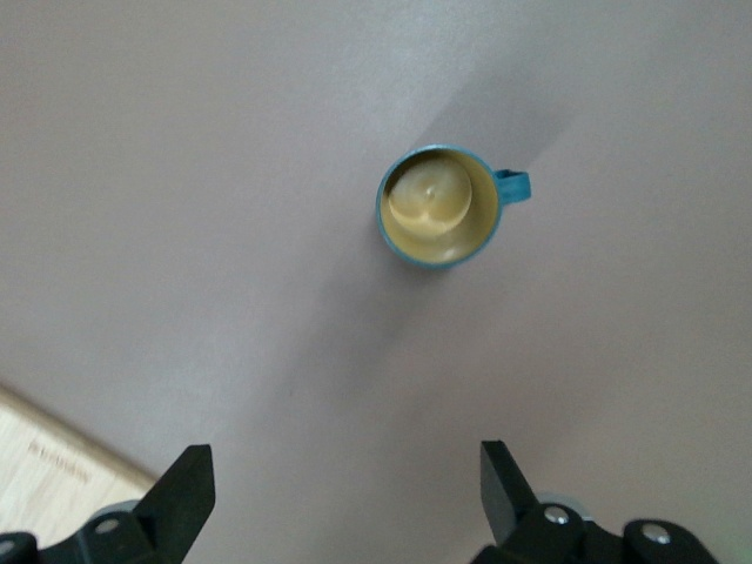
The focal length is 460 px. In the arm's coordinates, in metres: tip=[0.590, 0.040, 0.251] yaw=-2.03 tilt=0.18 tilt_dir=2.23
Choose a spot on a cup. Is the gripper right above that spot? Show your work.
Cup: pixel (442, 199)
Where the gripper would land: (386, 269)
Error right in the image ≈ 0.049 m
Error up in the image ≈ 0.064 m
Image right, in the arm's axes = (cos(yaw), sin(yaw)) = (cos(-2.03), sin(-2.03)) = (-0.443, -0.896)
Image up, in the arm's axes = (-sin(yaw), cos(yaw)) = (0.896, -0.443)
Move = error right × image right + error up × image up = 0.049 × (-0.443, -0.896) + 0.064 × (0.896, -0.443) = (0.036, -0.072) m
Target = tip + move = (0.590, 0.040) + (0.036, -0.072) = (0.626, -0.032) m
Distance to move = √(0.036² + (-0.072)²) = 0.080 m
Lined up (within 0.02 m)? 0.080 ≥ 0.02, so no
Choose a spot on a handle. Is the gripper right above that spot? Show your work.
Handle: pixel (512, 185)
Where the gripper would land: (386, 269)
Error right in the image ≈ 0.092 m
Error up in the image ≈ 0.081 m
Image right, in the arm's axes = (cos(yaw), sin(yaw)) = (cos(-2.03), sin(-2.03)) = (-0.443, -0.896)
Image up, in the arm's axes = (-sin(yaw), cos(yaw)) = (0.896, -0.443)
Move = error right × image right + error up × image up = 0.092 × (-0.443, -0.896) + 0.081 × (0.896, -0.443) = (0.032, -0.118) m
Target = tip + move = (0.590, 0.040) + (0.032, -0.118) = (0.622, -0.078) m
Distance to move = √(0.032² + (-0.118)²) = 0.122 m
Lined up (within 0.02 m)? 0.122 ≥ 0.02, so no
